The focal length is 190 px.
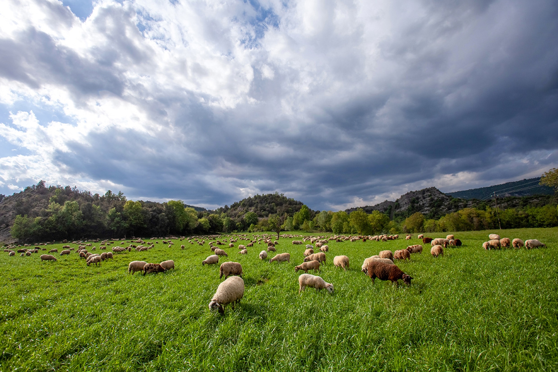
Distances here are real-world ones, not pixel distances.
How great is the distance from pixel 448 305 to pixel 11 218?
453 feet

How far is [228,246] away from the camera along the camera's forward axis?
33000 mm

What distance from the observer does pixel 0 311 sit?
6246mm

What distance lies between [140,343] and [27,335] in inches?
123

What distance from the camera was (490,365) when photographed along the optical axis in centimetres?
330

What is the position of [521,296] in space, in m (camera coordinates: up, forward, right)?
(-3.22, 5.50, 7.10)

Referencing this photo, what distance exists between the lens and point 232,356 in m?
3.91

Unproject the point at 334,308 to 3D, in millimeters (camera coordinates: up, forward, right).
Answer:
(-3894, 5977, 1758)

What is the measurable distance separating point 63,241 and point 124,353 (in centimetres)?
6909

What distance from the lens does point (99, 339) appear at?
465 cm

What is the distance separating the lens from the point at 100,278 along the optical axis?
11141 millimetres

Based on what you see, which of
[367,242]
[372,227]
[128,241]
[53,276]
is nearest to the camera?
[53,276]

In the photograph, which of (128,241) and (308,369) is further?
(128,241)

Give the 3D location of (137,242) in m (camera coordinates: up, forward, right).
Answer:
(-12.26, 40.78, -30.60)

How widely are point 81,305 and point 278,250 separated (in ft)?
58.1

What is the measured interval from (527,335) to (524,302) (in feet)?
6.51

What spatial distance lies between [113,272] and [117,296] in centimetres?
727

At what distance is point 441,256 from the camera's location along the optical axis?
13047mm

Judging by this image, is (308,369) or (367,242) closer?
(308,369)

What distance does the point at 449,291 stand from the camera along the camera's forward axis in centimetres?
639

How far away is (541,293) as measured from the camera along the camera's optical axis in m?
5.46

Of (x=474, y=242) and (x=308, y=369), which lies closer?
(x=308, y=369)

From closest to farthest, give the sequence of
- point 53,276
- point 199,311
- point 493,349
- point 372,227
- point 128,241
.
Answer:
1. point 493,349
2. point 199,311
3. point 53,276
4. point 128,241
5. point 372,227
